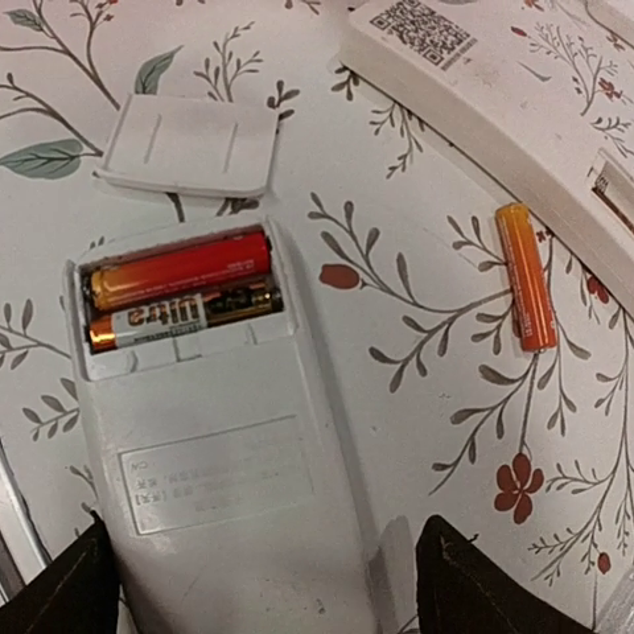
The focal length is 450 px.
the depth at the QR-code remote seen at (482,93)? 11.0 centimeters
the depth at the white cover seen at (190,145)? 12.3 centimeters
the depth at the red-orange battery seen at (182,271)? 10.0 centimeters
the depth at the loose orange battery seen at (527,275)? 11.1 centimeters
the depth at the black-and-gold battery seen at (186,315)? 9.8 centimeters
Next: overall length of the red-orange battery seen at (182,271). 4.2 centimeters
